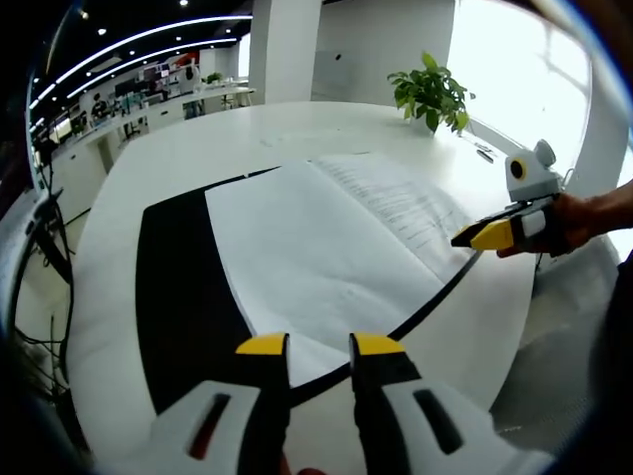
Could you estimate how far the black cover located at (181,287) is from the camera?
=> 17.4cm.
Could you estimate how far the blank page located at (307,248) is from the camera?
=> 22.1cm.
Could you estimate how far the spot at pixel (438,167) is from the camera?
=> 45.7cm.
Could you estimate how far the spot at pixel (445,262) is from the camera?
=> 21.4cm.
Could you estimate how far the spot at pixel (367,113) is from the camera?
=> 87.3cm.
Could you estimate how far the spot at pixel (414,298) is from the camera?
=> 18.2cm.
